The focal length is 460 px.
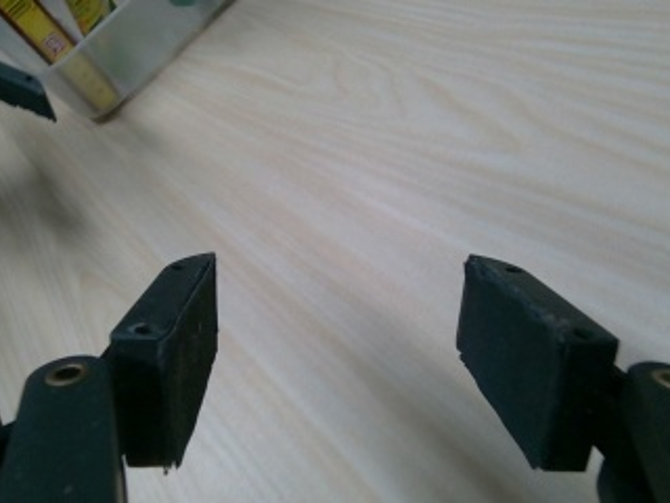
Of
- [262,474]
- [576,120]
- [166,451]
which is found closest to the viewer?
[166,451]

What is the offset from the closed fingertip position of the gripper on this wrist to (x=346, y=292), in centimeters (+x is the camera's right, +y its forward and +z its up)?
(0.5, 6.5, -0.7)

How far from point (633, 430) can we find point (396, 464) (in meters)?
0.090

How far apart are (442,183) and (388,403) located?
90 mm

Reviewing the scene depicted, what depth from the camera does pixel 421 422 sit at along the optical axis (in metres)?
0.144

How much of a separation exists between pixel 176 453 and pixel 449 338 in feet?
0.345

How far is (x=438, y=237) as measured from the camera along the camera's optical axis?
176 millimetres

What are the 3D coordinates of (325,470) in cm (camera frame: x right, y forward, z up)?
(-0.3, 14.6, -7.1)

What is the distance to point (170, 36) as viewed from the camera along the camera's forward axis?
1.033ft

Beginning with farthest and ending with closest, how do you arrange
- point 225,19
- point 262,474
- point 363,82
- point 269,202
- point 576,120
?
1. point 225,19
2. point 363,82
3. point 269,202
4. point 576,120
5. point 262,474

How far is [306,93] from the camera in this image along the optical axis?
25.0cm

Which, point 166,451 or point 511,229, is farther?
point 511,229

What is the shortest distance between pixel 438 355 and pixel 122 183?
213mm

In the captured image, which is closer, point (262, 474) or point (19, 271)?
point (262, 474)

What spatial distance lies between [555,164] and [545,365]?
12.2cm

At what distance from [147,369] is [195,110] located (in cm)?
24.8

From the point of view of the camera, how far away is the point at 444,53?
0.228 meters

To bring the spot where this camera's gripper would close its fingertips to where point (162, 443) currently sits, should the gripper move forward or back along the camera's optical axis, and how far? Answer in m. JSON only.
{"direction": "back", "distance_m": 0.044}

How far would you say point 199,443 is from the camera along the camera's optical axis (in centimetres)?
16.4

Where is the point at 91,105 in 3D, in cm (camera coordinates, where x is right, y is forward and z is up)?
(-16.8, 29.8, 10.0)

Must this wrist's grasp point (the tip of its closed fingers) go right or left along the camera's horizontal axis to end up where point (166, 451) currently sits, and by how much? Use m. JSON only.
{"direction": "left", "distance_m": 0.025}

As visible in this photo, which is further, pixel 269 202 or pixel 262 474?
pixel 269 202

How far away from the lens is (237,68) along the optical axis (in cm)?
29.0

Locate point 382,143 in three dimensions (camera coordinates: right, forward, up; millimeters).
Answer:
(21, 211, 49)

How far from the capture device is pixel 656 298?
0.466 ft

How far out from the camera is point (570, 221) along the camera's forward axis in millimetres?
163

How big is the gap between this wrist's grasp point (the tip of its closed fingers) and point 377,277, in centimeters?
6.6
